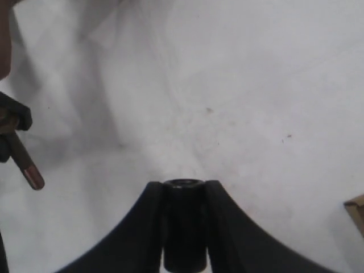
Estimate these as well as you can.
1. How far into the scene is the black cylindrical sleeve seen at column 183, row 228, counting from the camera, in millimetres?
108
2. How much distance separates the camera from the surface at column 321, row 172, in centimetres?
31.7
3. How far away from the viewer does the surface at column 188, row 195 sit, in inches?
4.3
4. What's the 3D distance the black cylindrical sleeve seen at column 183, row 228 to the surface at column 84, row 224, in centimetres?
30.1
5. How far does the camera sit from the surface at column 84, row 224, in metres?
0.366
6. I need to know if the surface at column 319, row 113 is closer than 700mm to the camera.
Yes
